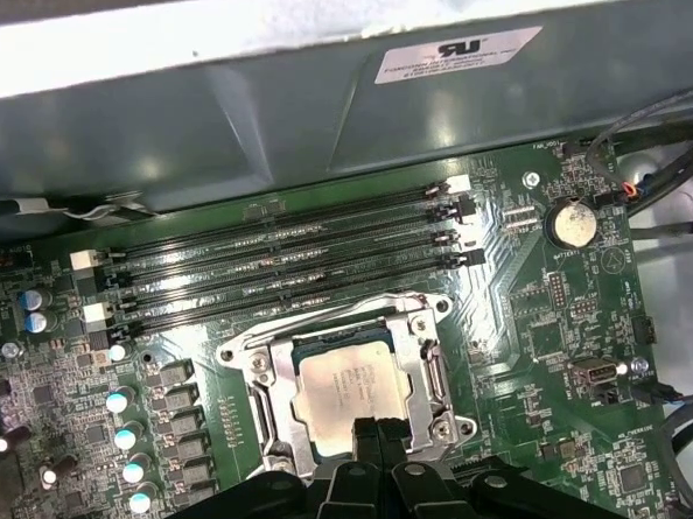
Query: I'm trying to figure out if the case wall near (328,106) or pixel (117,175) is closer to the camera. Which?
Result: The closer one is the case wall near (328,106).
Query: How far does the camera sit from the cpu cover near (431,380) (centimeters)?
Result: Estimated at 19.7 centimeters.
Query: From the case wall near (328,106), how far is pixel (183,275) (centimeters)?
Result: Around 11.4 centimeters, point to point.
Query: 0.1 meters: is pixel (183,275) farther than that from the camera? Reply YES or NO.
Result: YES
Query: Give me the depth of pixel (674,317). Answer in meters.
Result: Around 0.231 meters.
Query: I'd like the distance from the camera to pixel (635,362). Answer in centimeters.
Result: The camera is 21.2 centimeters from pixel (635,362).
